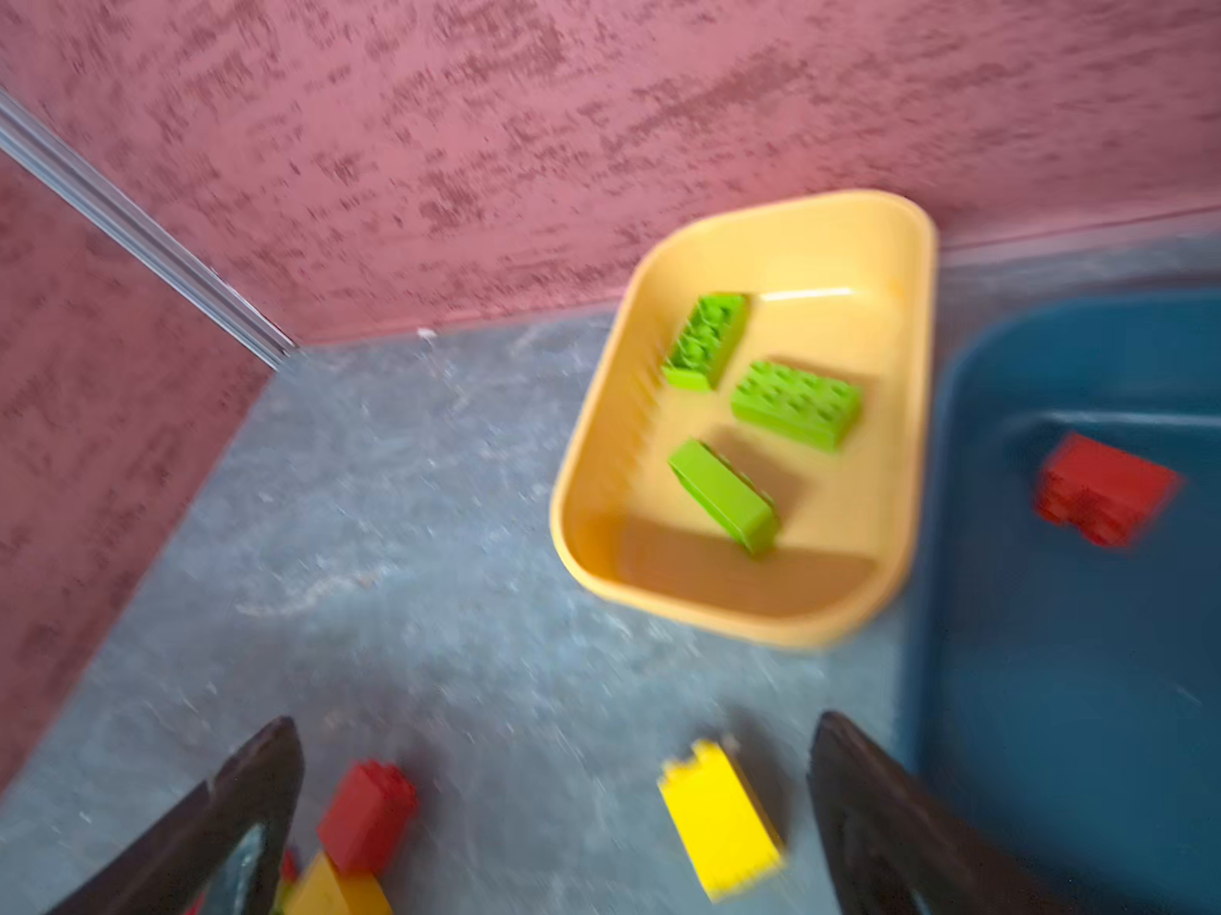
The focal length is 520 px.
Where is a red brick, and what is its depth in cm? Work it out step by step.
Position in the image: (1105, 490)
Edge pixels: (1086, 539), (1121, 450)
Size in the image = √((1121 − 1086)² + (539 − 450)²) = 96 px
Physical size ≈ 3.6 cm
Depth = focal length × physical size / size in the image = 520 × 3.6 / 96 = 19.5 cm
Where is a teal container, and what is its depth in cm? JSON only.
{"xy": [1102, 684], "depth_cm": 19.7}
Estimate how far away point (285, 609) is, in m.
0.457
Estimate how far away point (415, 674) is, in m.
0.358
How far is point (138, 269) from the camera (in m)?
0.641
